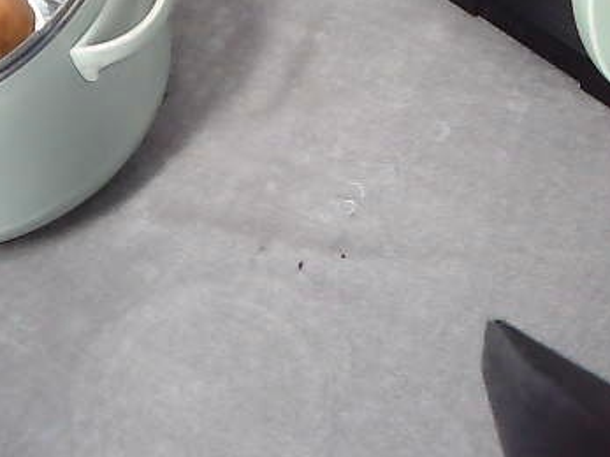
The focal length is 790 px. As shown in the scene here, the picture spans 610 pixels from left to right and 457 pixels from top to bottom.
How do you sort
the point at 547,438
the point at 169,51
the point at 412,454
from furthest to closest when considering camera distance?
1. the point at 169,51
2. the point at 412,454
3. the point at 547,438

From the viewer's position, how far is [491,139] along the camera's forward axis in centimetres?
47.2

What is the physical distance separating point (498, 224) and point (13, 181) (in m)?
0.263

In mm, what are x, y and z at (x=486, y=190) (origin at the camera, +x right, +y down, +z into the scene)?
(100, -22, 456)

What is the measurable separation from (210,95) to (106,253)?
0.416ft

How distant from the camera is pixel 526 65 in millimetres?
495

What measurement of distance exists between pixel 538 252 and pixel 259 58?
216mm

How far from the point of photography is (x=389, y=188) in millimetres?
463

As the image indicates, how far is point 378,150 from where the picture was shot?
0.477 meters

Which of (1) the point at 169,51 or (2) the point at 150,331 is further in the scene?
(1) the point at 169,51

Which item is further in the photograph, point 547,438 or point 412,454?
point 412,454

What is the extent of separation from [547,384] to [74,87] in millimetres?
338

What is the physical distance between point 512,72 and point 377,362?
202 mm

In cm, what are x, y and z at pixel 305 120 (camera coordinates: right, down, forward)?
(0.0, -6.8, 49.5)

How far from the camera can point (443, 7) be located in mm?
525

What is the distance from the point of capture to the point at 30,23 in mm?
475

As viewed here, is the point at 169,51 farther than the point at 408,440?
Yes

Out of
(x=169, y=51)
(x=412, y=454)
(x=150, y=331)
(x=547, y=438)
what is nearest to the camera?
(x=547, y=438)

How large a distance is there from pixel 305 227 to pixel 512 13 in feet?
0.606

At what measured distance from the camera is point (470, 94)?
48.9 cm

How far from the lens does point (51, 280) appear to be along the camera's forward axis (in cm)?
45.9

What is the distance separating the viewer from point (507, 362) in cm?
12.1

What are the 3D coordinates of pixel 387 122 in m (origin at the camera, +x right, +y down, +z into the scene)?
(0.050, -0.065, 0.487)
